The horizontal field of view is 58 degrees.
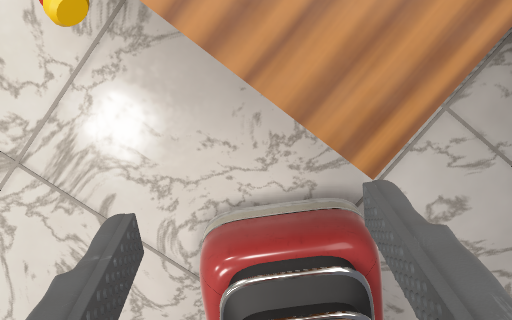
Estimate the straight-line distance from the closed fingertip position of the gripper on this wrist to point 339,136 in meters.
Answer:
0.277

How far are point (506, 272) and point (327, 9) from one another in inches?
50.48

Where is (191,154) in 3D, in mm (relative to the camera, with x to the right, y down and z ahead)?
(-170, -15, 1223)

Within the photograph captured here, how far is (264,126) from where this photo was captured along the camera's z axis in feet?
3.958

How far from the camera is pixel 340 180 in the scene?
4.141 ft

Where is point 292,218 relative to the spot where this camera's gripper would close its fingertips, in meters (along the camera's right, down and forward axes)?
(0.093, 0.125, 0.985)

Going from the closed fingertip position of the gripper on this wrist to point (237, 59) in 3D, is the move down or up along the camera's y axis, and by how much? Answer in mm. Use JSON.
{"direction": "up", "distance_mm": 109}

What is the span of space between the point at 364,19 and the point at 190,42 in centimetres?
79.6

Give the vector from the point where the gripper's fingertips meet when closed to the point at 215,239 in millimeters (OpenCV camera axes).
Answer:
(-97, 173, 962)

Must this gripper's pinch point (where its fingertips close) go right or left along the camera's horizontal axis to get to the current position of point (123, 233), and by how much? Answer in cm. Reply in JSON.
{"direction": "left", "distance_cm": 4.1}

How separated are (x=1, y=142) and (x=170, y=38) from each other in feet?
1.699

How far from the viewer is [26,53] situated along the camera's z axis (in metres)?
1.127

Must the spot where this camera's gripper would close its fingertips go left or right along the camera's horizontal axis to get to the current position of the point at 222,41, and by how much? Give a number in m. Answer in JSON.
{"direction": "left", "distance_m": 0.027}

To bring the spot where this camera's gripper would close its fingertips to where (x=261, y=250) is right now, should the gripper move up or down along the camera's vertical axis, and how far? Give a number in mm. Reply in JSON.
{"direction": "down", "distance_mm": 188}

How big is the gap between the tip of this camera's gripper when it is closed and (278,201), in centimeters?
111.3

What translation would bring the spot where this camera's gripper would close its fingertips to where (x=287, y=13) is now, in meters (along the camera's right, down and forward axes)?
(0.028, -0.145, 0.226)

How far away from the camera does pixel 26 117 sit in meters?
1.176

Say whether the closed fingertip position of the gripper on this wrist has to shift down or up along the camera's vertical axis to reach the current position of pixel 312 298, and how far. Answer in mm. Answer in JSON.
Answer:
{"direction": "down", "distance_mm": 288}

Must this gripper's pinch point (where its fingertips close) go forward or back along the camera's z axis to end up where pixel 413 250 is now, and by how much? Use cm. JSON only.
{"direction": "back", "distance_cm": 4.9}

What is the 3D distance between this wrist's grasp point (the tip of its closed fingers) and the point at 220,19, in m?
0.267
